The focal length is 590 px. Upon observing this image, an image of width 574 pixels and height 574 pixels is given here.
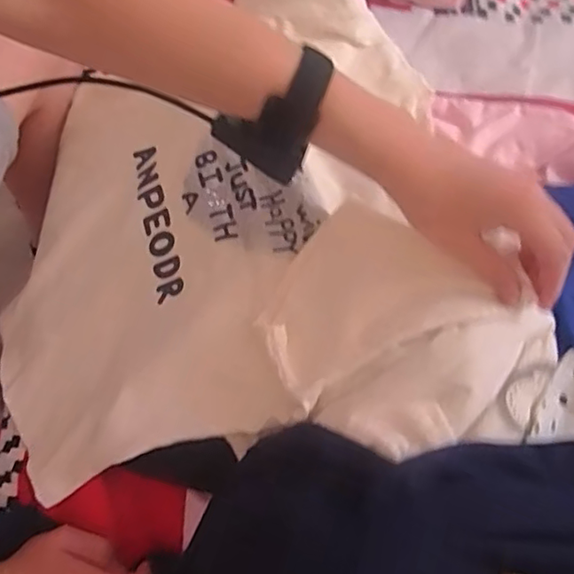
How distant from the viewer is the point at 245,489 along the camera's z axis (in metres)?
0.448

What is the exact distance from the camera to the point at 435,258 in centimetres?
44.1

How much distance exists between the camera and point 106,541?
0.489 metres

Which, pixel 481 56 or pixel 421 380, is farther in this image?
pixel 481 56

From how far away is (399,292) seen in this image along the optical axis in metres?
0.436

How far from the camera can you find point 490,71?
637 millimetres

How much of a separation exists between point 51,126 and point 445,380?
0.513 m

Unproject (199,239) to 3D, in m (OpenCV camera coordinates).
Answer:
(-0.079, -0.042, 0.519)

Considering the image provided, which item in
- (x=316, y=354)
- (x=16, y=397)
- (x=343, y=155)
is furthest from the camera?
(x=16, y=397)

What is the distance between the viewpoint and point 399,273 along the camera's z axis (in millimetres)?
442

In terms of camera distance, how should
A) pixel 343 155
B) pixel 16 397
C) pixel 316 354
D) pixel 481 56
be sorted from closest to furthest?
pixel 343 155 < pixel 316 354 < pixel 16 397 < pixel 481 56

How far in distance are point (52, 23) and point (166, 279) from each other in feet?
0.830

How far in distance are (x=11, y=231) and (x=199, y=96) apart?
0.816m

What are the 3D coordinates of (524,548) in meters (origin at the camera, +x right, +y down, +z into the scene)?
(0.137, 0.152, 0.365)

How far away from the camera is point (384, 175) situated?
390mm

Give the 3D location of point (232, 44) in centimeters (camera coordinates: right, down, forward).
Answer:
(-3.2, -14.3, 33.9)

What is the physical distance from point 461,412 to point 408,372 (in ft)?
0.138

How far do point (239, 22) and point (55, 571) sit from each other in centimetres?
43.0

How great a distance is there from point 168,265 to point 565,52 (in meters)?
0.478

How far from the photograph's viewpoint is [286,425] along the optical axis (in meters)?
0.439

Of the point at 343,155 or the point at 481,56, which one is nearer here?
the point at 343,155

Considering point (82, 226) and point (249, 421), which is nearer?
point (249, 421)

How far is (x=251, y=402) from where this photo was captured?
0.454 m
